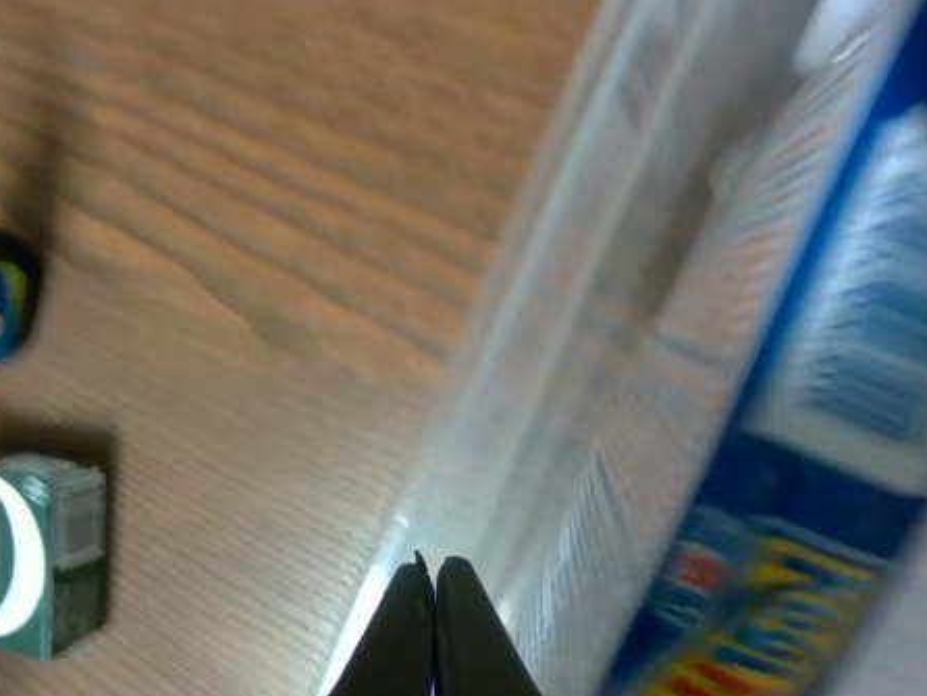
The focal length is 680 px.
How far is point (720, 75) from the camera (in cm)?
16.9
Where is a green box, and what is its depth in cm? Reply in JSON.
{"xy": [11, 514], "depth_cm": 21.9}
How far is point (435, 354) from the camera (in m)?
0.196
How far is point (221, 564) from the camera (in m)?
0.223
